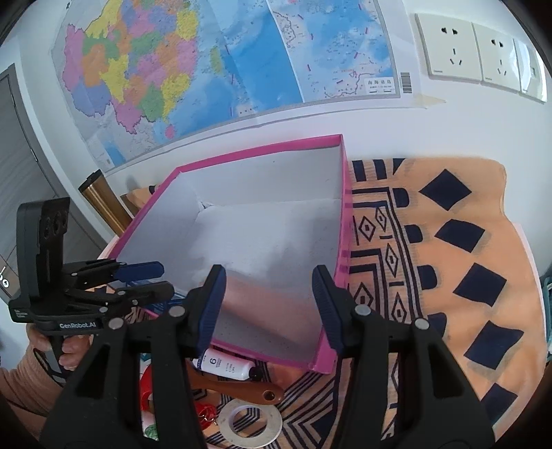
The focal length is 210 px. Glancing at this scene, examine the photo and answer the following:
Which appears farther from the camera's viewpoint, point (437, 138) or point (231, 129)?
point (231, 129)

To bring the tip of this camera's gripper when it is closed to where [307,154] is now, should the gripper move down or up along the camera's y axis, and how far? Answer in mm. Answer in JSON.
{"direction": "up", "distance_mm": 117}

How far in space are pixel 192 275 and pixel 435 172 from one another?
15.03 inches

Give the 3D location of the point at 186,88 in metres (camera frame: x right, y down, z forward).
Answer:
(-0.137, -0.217, 0.293)

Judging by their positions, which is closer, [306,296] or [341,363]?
[341,363]

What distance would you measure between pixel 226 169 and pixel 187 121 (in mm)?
131

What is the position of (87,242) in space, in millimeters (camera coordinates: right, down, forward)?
(-1263, 182, 1086)

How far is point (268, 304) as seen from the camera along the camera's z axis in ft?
0.755

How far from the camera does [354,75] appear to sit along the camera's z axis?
20.3 centimetres

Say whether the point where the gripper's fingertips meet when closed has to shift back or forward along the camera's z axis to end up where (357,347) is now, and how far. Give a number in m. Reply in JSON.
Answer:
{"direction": "back", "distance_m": 0.068}

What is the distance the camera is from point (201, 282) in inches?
11.29

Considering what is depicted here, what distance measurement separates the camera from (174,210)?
353 millimetres

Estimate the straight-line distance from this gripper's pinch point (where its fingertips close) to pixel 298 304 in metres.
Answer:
0.112

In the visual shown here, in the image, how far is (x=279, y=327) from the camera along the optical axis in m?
0.206

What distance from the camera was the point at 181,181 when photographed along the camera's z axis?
36.5 cm

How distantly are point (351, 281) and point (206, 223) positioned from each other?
0.268 m

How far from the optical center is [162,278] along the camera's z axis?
31.9 cm

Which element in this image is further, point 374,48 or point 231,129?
point 231,129

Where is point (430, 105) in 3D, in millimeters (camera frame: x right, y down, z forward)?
(207, -141, 181)

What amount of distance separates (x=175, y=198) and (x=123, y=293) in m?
0.248

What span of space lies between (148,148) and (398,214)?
0.525 metres

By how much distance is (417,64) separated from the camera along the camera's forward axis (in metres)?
0.154

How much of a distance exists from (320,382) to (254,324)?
10.0 centimetres

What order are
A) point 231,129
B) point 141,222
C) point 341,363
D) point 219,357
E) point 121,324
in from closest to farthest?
point 121,324 < point 341,363 < point 219,357 < point 141,222 < point 231,129

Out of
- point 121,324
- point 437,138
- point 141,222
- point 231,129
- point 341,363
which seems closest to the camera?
point 121,324

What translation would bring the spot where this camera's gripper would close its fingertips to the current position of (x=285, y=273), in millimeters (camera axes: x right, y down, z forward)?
(21, 33, 123)

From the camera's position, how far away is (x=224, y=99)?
0.954 ft
